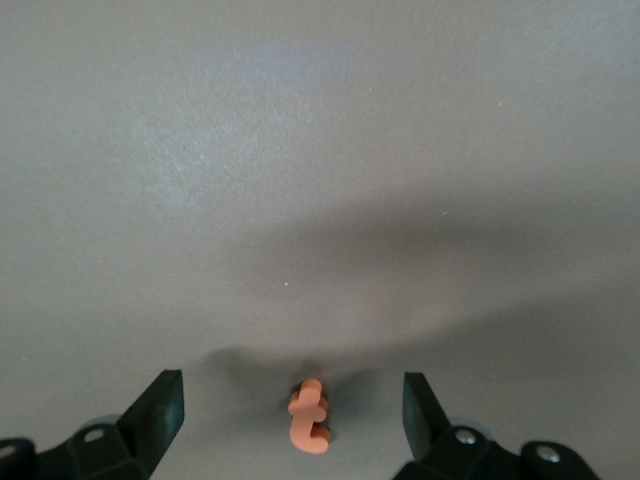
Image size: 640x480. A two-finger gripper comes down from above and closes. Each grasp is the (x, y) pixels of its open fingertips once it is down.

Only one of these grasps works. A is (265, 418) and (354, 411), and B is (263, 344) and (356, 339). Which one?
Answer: A

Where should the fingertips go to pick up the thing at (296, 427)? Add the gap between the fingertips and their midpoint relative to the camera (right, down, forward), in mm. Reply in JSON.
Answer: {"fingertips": [[267, 413], [352, 412]], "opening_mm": 39, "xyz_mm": [-6, 77, 172]}

